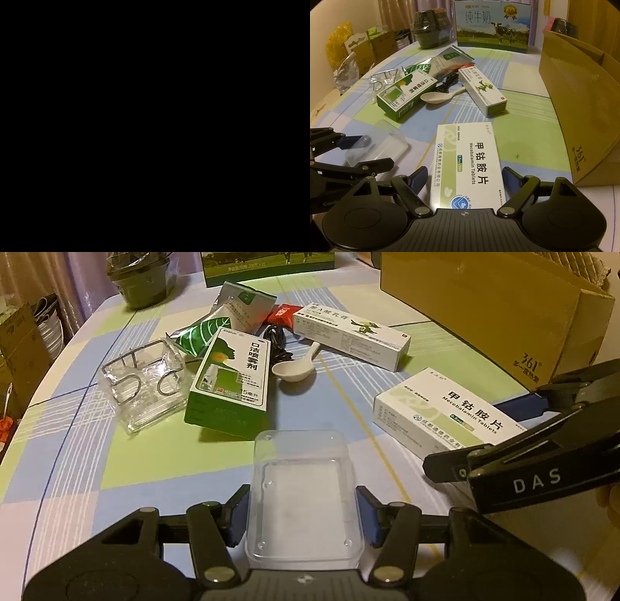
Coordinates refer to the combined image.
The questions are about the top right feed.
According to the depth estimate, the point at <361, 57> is 0.879m from the camera.
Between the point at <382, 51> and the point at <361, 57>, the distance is 0.195m.
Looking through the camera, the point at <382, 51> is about 0.969m away.
